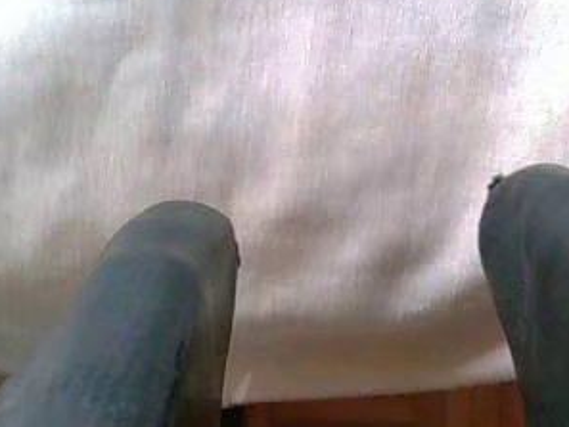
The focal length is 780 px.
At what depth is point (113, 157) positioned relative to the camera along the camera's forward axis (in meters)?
0.137

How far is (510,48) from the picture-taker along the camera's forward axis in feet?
0.433

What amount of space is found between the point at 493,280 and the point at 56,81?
0.252 feet

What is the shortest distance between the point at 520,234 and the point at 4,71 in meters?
0.085

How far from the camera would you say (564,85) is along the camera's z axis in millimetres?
131

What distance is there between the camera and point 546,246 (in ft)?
0.260

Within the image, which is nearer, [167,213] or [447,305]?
[167,213]

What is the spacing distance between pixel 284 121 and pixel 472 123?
32 mm

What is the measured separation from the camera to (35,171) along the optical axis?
0.139 meters

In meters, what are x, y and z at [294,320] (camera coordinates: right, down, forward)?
(0.002, 0.020, 0.144)

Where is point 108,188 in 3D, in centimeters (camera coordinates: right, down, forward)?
(-3.0, -0.4, 14.0)

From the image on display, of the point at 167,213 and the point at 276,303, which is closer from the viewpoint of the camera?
the point at 167,213

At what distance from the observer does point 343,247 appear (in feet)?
0.451

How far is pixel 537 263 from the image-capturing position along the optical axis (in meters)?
0.081

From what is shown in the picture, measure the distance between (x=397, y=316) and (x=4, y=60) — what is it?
79 millimetres

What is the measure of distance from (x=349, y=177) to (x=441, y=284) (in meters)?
0.026

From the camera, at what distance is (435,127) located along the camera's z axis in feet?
0.435

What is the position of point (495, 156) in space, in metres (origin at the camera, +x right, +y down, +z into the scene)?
(0.037, -0.010, 0.133)

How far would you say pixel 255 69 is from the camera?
133mm
